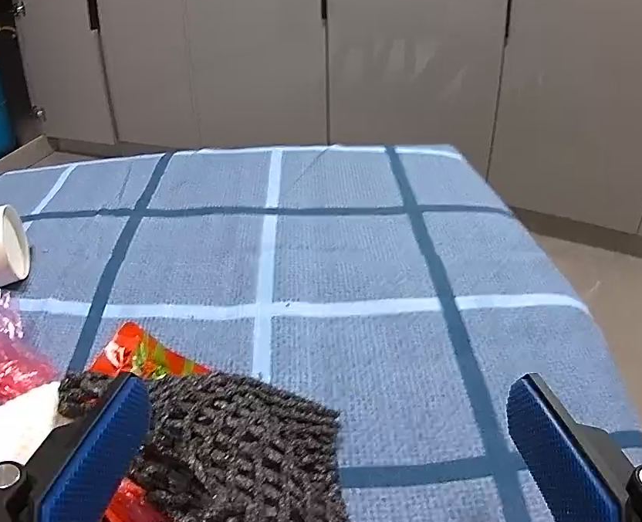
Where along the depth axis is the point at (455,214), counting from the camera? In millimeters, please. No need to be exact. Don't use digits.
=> Three hundred forty-seven millimetres
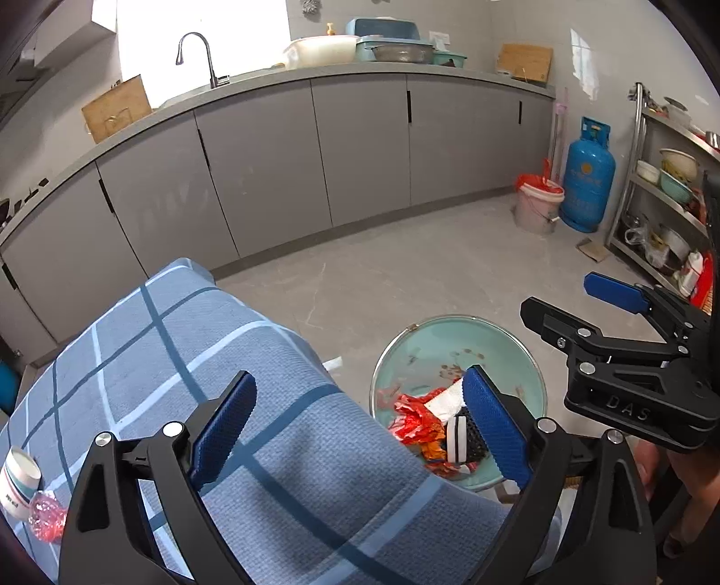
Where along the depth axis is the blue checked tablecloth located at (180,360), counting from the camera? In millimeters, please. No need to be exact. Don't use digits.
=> Two hundred twenty-five millimetres
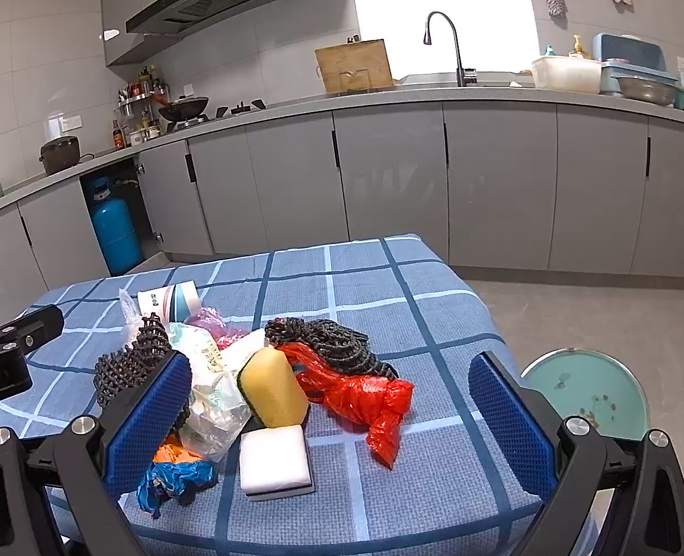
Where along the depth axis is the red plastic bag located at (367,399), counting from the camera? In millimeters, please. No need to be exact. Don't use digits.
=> Two hundred sixty-three millimetres
